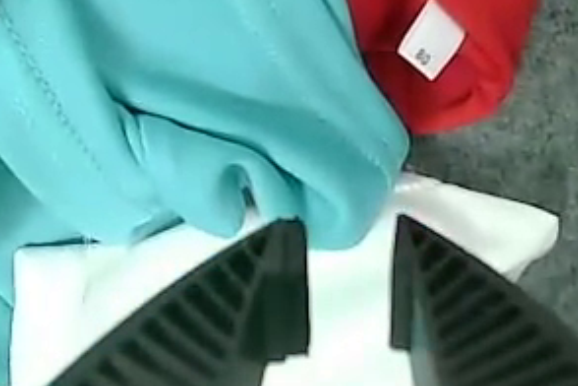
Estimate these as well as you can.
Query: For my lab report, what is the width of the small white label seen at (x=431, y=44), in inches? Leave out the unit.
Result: 0.4
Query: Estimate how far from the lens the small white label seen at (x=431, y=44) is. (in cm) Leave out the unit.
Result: 18.4
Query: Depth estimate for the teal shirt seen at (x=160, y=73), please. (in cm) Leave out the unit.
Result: 16.9
